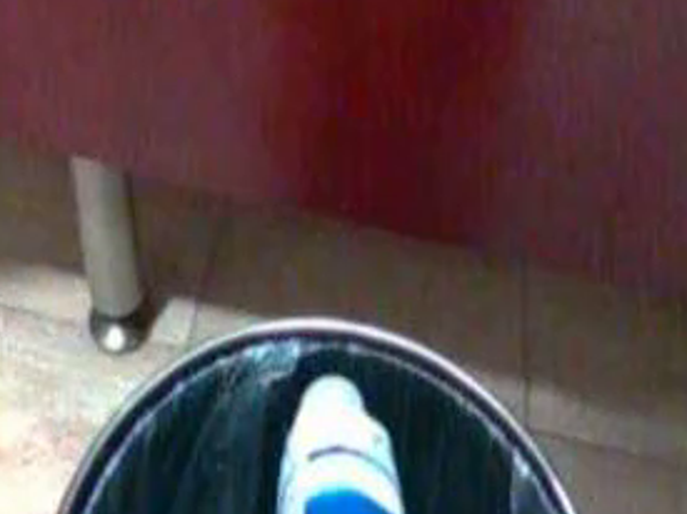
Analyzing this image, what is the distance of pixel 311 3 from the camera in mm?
450

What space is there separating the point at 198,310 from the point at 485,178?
317mm

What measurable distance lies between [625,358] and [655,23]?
364mm

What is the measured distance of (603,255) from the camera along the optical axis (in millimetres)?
519

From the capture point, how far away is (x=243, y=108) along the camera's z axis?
0.494 metres

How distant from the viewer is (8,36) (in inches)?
19.22

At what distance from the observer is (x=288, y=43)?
0.465 m

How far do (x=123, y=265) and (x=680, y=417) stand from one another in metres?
0.486

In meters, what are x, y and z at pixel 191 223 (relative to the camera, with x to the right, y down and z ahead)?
(-0.146, -0.023, 0.764)

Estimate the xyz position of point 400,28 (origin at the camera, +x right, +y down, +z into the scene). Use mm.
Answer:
(30, -93, 449)

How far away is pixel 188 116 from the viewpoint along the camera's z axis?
1.651 ft

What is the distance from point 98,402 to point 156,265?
11.8 cm

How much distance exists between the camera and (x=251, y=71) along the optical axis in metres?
0.478

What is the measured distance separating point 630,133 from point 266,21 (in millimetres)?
210

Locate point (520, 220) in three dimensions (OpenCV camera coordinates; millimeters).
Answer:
(109, -16, 513)

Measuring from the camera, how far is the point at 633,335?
0.754m

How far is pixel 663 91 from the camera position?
0.448m
